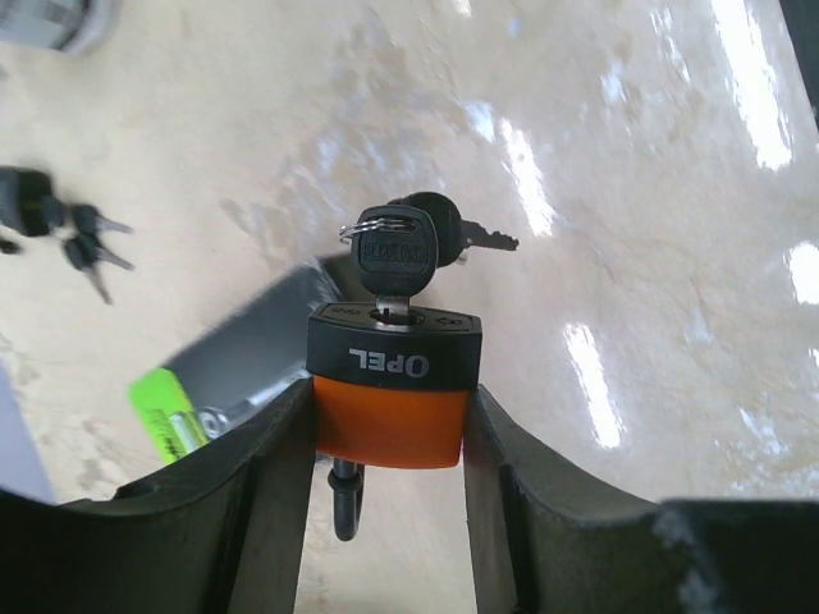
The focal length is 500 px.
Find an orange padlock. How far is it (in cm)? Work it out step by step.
Location: (390, 397)
Opposite edges: (314, 380), (471, 392)
Apparent size = √((471 - 314)² + (392 - 380)²) = 157 px
True size ≈ 4.1 cm
Distance = focal length × true size / apparent size = 500 × 4.1 / 157 = 13.1 cm
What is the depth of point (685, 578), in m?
0.035
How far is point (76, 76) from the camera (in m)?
0.394
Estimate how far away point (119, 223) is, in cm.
40.6
